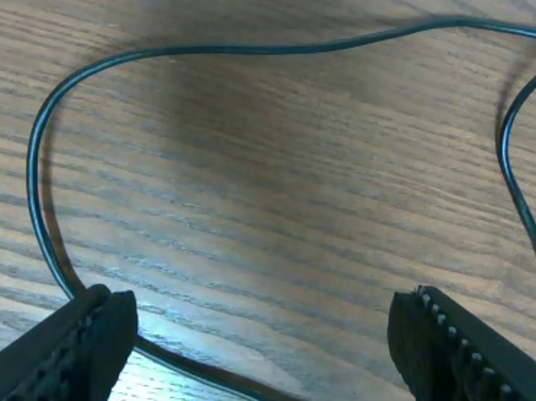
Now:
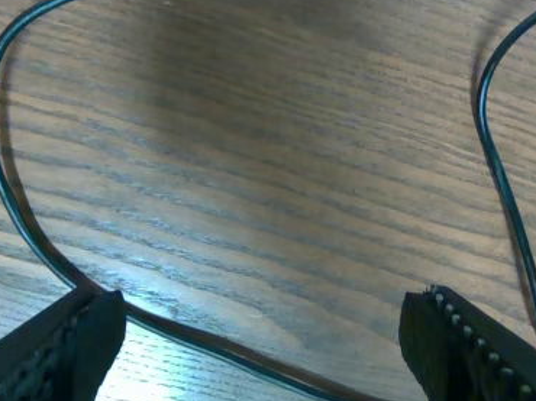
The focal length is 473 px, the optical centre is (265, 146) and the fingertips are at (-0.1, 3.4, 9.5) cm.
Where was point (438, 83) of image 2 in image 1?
[427, 131]
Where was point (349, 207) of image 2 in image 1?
[346, 251]
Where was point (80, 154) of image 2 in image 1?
[90, 203]
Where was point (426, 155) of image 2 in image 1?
[418, 200]
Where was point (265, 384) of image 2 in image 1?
out of view
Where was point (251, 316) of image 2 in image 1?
[252, 358]
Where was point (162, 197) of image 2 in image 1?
[168, 244]
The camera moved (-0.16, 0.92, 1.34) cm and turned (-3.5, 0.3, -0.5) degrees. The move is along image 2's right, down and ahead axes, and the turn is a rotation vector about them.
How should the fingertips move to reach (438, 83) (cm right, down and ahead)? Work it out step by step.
Same point in image 1: (427, 131)
Lens distortion: small, but the point shifts too little to triangulate reliably
Estimated depth ≈ 22.7 cm
Right of the camera = (x - centre x) × depth / focal length = (438 - 265) × 22.7 / 473 = 8.3 cm
Down from the camera = (y - centre y) × depth / focal length = (83 - 146) × 22.7 / 473 = -3.0 cm
From the fingertips = (right, down, depth) - fingertips = (8.3, -3.0, 22.7) - (-0.1, 3.4, 9.5) = (8.4, -6.4, 13.2) cm
Would the fingertips close on that exact spot? no
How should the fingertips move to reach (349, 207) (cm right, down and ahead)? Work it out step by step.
Same point in image 1: (346, 251)
Lens distortion: small
With the camera's turn undone = (346, 251) rotated by (3.5, -0.3, 0.5) degrees = (342, 222)
Parallax in y = 222 - 207 = 15 px
Pixels from centre = 222 - 146 = 76 px
Depth = (focal length × move down - pixels from centre × move ahead) / parallax = (473 × 0.92 - 76 × 1.34) / 15 = (435.16 - 101.84) / 15 = 333.32 / 15 = 22.2 cm
Right of the camera = (x - centre x) × depth / focal length = (349 - 265) × 22.2 / 473 = 3.9 cm
Down from the camera = (y - centre y) × depth / focal length = (207 - 146) × 22.2 / 473 = 2.9 cm
From the fingertips = (right, down, depth) - fingertips = (3.9, 2.9, 22.2) - (-0.1, 3.4, 9.5) = (4.0, -0.5, 12.7) cm
Would the fingertips close on that exact spot? no
